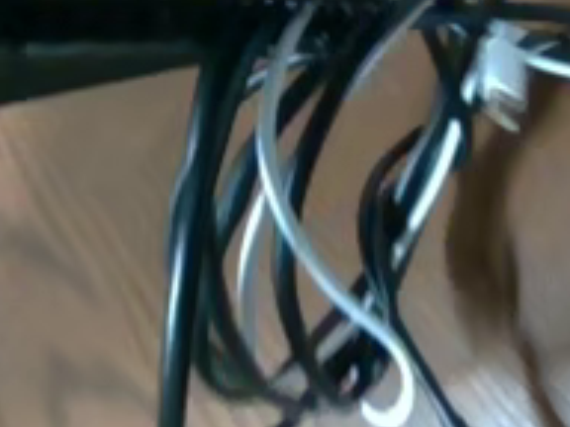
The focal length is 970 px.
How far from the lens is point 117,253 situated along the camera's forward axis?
39.0cm

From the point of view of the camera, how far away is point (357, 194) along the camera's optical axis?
1.095 ft

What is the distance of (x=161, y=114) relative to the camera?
0.392 metres

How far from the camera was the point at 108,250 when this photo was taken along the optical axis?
39.3cm

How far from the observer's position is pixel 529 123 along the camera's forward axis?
0.304m

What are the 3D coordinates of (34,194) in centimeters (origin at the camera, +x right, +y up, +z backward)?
(-10.4, 0.8, -42.3)

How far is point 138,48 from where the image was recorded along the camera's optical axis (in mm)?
157

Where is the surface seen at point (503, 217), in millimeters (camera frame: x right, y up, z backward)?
(70, -1, -302)

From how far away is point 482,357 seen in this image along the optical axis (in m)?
0.297

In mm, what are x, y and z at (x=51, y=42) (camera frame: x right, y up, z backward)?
(-34, 25, -150)

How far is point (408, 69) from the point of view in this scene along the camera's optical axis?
0.333 meters

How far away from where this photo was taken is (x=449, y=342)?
0.304 metres
